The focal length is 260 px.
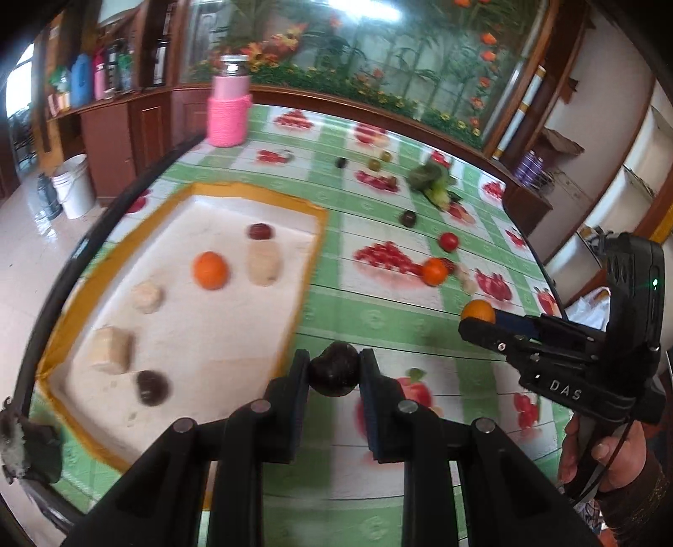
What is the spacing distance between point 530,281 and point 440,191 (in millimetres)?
265

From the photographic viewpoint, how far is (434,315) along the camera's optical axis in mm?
285

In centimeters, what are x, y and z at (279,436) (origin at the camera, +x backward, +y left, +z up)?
(-6.5, 1.5, -4.2)

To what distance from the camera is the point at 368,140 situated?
0.545m

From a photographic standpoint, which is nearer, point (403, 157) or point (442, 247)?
point (442, 247)

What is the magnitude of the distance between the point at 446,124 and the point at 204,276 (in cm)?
146.7

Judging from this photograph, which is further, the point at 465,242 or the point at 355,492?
the point at 465,242

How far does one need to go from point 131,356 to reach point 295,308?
160 mm

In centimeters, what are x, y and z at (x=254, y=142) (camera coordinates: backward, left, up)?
(-44.5, 15.7, 29.7)

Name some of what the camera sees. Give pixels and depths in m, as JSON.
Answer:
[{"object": "dark purple fruit", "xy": [334, 370], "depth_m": 0.107}, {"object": "dark red fruit", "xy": [260, 231], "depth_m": 0.276}, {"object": "white tray", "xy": [235, 328], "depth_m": 0.212}]

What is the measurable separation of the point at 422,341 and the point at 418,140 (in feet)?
4.082

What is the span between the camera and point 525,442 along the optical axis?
0.204 meters

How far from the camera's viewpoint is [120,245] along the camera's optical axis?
186 mm

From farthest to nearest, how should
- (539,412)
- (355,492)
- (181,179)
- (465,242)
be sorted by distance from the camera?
(465,242) → (181,179) → (539,412) → (355,492)

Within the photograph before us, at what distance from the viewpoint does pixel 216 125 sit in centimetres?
36.8

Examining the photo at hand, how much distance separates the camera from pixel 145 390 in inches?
5.52

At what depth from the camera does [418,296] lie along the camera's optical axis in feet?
0.971

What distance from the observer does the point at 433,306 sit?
11.56 inches
